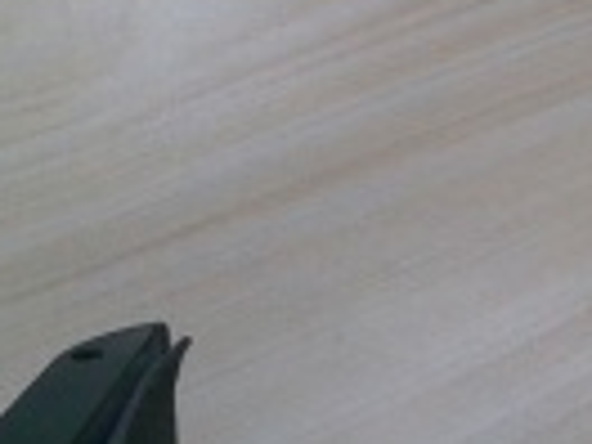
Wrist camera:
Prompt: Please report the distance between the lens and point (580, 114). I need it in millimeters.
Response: 199 millimeters

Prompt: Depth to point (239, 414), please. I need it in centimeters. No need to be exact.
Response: 15 centimeters

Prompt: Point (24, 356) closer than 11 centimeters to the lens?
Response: no

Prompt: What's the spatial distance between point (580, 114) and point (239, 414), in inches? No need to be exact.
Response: 4 inches

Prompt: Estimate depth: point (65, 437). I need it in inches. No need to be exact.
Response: 3 inches

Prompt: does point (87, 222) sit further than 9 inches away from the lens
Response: no

